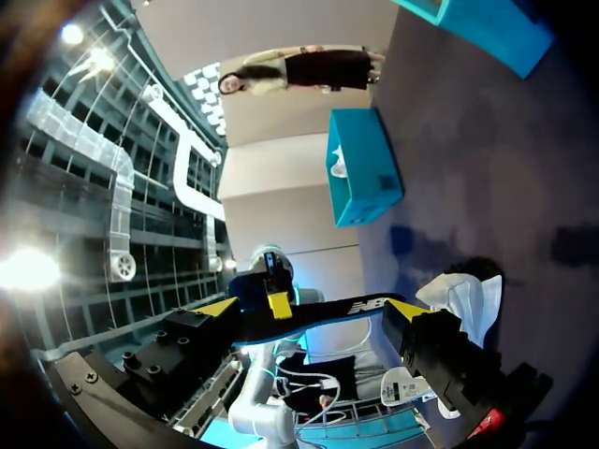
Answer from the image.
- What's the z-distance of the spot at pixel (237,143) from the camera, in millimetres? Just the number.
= 2063
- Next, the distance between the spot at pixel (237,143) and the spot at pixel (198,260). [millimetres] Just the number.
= 4895
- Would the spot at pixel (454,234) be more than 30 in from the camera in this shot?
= no
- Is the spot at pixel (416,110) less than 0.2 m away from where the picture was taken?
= no
